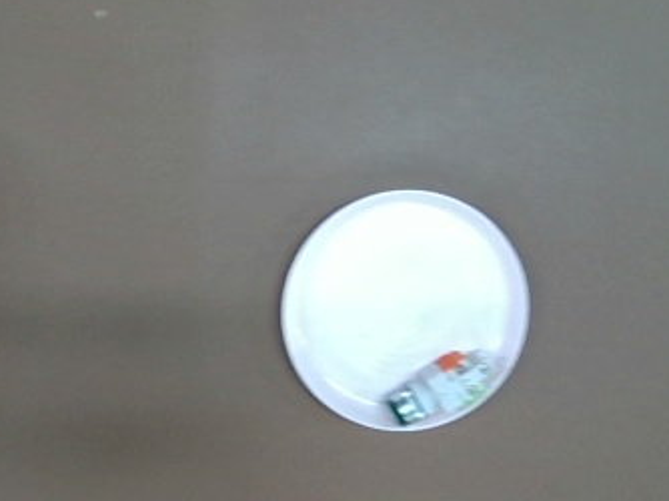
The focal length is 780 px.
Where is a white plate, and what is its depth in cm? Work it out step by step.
Pixel: (403, 279)
Opposite edges: (281, 310), (527, 310)
Size in the image = 527 - 281 = 246 px
True size ≈ 18.8 cm
Distance from the camera = focal length × true size / size in the image = 780 × 18.8 / 246 = 59.6 cm
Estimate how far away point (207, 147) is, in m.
0.590
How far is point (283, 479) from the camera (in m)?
0.633
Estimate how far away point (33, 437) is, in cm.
63.3
